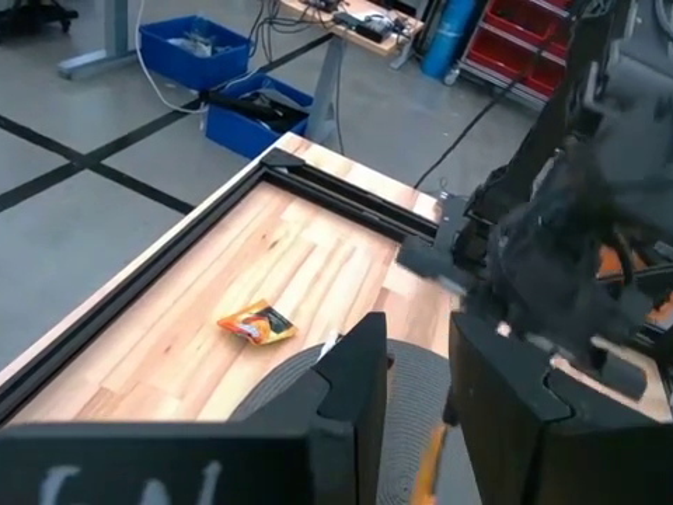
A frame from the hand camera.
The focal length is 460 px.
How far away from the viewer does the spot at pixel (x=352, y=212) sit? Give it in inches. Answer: I'd say 29.5 inches.
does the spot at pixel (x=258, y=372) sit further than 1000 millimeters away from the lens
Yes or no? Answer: no
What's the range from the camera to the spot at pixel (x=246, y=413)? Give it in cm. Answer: The spot at pixel (x=246, y=413) sits about 45.8 centimeters away.
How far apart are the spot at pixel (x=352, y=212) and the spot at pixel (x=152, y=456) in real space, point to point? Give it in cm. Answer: I get 71.9 centimeters.
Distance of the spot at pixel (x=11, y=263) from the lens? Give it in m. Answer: About 1.521 meters from the camera.
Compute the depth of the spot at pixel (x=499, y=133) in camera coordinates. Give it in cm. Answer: About 362.9 centimeters.
